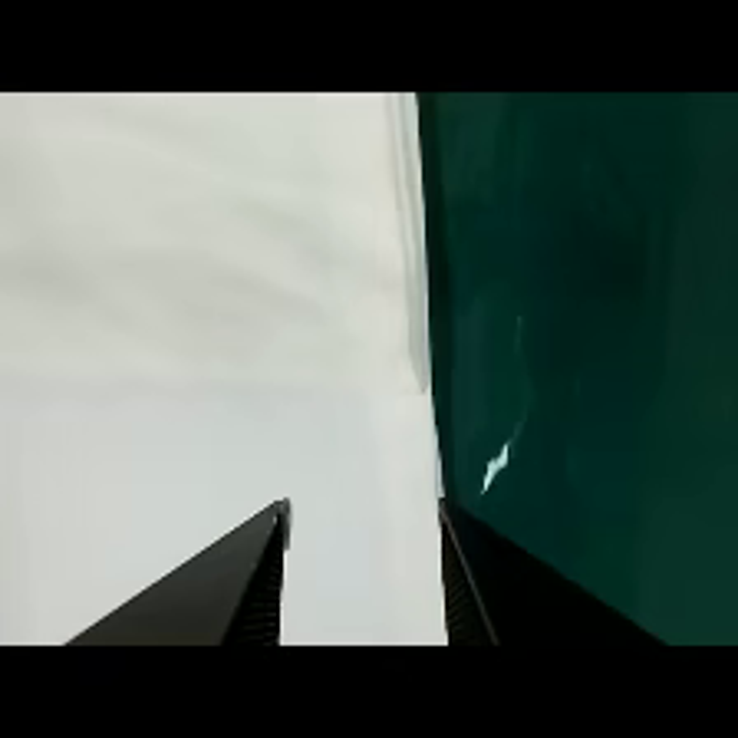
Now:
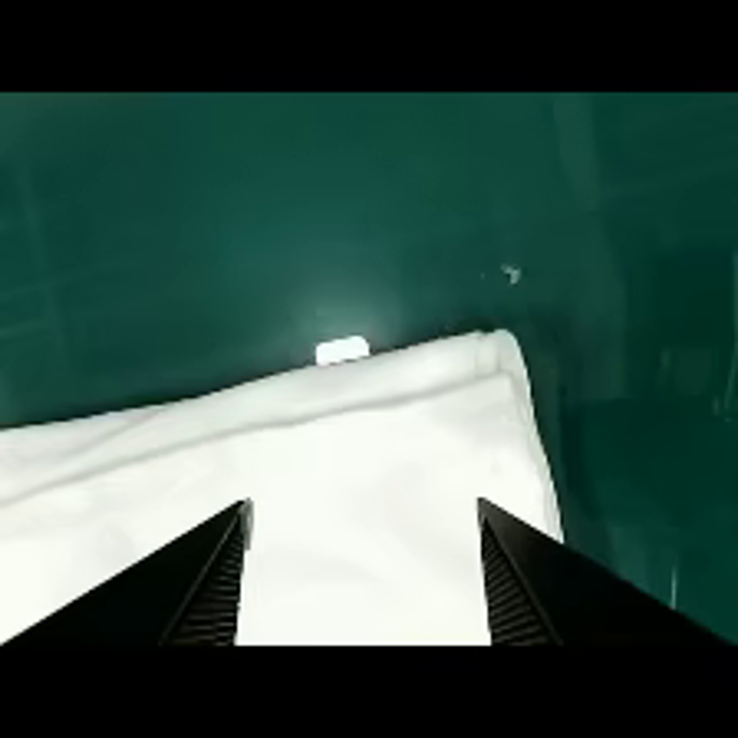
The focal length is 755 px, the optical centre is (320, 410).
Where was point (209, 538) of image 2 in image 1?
on the gripper
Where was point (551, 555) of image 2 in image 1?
on the gripper
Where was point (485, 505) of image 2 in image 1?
on the gripper
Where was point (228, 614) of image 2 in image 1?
on the gripper
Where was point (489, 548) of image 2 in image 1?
on the gripper
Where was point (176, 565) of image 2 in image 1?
on the gripper
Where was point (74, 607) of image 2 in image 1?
on the gripper
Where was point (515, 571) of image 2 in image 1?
on the gripper
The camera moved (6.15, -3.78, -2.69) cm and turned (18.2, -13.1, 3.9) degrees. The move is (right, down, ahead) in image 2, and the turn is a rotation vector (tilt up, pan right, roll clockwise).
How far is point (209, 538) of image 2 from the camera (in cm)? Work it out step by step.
Same point in image 1: it moves with the camera, so can't triangulate
Depth by eye ≈ 14.3 cm
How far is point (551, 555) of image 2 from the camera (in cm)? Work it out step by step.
Same point in image 1: it moves with the camera, so can't triangulate
Depth by eye ≈ 13.2 cm
